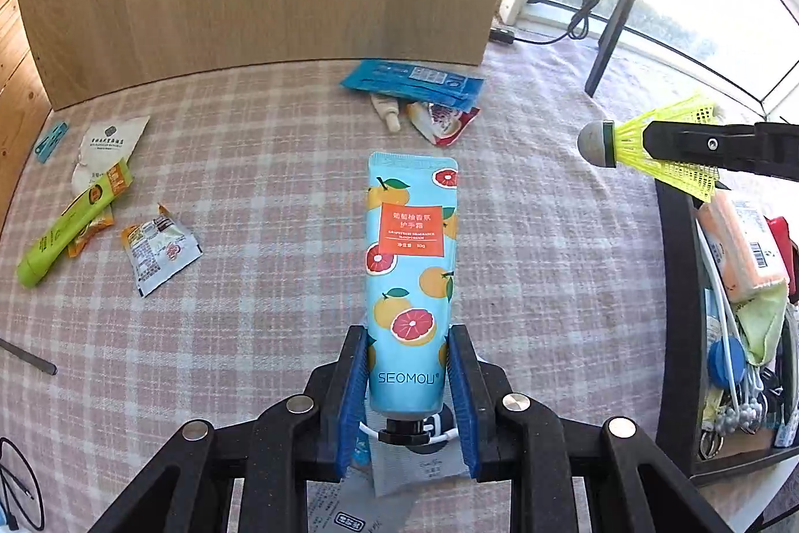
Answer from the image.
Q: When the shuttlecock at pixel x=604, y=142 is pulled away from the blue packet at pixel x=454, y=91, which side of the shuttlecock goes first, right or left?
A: Right.
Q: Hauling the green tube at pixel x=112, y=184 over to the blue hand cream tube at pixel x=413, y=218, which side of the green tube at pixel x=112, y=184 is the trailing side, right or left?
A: Left.
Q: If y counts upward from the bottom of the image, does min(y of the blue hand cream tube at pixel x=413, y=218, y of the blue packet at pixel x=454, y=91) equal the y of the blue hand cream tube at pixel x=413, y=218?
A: Yes.
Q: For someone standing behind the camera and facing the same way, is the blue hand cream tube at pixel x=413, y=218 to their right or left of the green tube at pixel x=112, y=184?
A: Right.
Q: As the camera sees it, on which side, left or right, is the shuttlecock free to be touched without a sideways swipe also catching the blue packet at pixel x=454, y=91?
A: Right.
